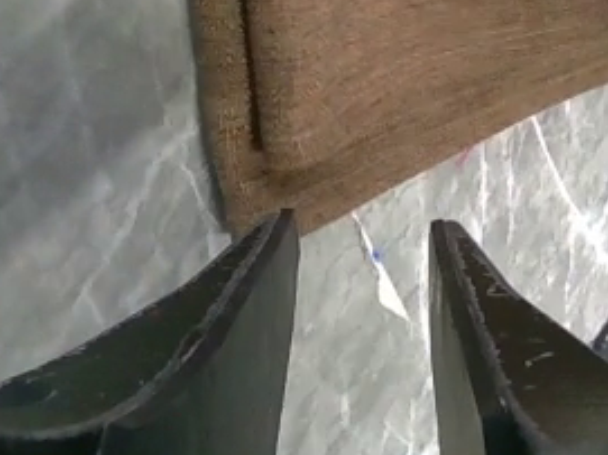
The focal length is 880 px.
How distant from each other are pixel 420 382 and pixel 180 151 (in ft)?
0.41

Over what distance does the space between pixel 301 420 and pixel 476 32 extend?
4.67 inches

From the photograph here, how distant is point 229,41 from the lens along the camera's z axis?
7.57 inches

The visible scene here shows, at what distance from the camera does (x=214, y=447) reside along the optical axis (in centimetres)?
8.6

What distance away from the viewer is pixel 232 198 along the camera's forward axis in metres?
0.21

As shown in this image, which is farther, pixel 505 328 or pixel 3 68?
pixel 3 68

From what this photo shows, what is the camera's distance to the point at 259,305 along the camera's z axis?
11.0cm

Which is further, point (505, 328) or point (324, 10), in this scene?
point (324, 10)

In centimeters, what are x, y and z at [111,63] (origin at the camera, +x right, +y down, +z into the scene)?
(-3.9, -3.3, 18.0)

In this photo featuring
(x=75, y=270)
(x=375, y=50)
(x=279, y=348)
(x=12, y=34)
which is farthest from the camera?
(x=375, y=50)

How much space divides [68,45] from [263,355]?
0.09 metres

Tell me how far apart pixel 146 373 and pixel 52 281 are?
10.7 cm

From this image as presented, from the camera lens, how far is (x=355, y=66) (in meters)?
0.21

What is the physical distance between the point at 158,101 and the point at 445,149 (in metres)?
0.09

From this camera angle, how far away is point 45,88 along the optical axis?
17.2 cm

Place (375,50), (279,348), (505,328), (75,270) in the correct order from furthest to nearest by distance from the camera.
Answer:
1. (375,50)
2. (75,270)
3. (279,348)
4. (505,328)

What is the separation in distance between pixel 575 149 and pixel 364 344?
11.4cm

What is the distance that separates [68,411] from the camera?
0.07 meters

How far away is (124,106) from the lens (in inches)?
7.26

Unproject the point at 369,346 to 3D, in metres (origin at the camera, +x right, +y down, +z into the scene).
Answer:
(0.019, 0.034, 0.259)

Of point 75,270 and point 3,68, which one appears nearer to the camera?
point 3,68

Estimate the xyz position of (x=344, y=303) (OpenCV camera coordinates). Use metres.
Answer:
(0.012, 0.021, 0.246)

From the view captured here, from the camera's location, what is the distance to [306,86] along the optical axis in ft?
0.66
